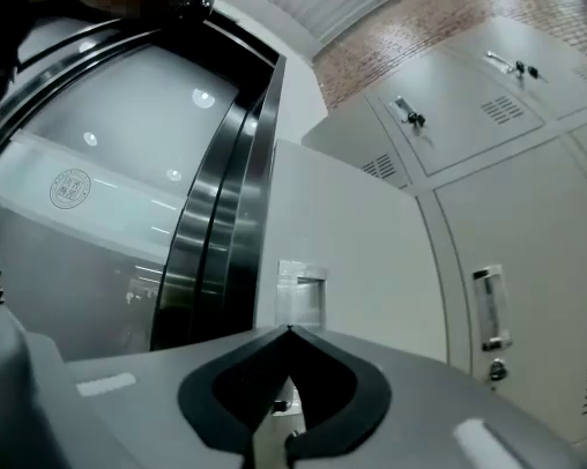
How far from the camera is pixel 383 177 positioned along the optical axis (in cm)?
33.1

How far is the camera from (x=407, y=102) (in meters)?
0.33

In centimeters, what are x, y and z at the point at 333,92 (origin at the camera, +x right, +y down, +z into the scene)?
(39.8, -140.6, 143.8)

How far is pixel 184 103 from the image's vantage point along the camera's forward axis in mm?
611

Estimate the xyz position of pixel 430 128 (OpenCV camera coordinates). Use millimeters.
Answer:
(279, -216, 270)

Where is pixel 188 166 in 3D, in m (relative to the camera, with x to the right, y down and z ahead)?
(-0.374, -0.243, 0.548)

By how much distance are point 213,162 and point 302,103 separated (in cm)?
82.5

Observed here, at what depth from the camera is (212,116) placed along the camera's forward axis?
698 mm

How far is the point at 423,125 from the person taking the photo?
261 mm

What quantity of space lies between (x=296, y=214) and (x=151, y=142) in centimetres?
66.6

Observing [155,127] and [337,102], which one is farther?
[337,102]

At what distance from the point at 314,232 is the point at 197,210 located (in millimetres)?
496

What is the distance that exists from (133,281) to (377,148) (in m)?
0.68

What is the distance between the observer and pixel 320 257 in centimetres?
14.4

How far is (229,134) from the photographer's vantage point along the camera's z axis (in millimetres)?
713

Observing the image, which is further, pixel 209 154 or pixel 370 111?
pixel 209 154

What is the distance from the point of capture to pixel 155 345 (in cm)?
31.9

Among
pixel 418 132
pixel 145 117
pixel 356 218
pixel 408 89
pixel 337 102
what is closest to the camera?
pixel 356 218

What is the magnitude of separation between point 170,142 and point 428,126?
0.78 m

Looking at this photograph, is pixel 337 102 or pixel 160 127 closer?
pixel 160 127

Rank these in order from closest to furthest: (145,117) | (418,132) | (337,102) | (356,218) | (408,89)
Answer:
(356,218) < (418,132) < (408,89) < (145,117) < (337,102)

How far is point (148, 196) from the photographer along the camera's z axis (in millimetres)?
425

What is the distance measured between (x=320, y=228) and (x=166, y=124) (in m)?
0.77
